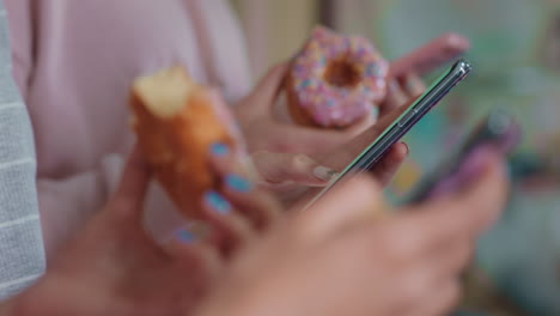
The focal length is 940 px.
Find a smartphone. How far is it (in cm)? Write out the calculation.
Position in the image: (402, 123)
Edges: (306, 206), (468, 62)
Apparent span = √((468 − 306)² + (206 − 62)²) = 217 px
Real span ≈ 12.5 cm
Depth = focal length × real span ÷ apparent span = 940 × 12.5 ÷ 217 = 54.1 cm
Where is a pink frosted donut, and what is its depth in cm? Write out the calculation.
Position in the image: (335, 79)
Edges: (291, 113), (376, 50)
Apparent span = √((376 − 291)² + (113 − 50)²) = 106 px
Real span ≈ 9.3 cm
Depth = focal length × real span ÷ apparent span = 940 × 9.3 ÷ 106 = 82.5 cm
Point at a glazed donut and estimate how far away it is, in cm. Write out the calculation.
Position in the image: (181, 133)
Edges: (165, 70), (200, 217)
Apparent span = √((200 − 165)² + (217 − 70)²) = 151 px
Real span ≈ 8.2 cm
Depth = focal length × real span ÷ apparent span = 940 × 8.2 ÷ 151 = 51.0 cm
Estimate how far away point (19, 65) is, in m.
0.818
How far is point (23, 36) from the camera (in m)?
0.825
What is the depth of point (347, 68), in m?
0.847
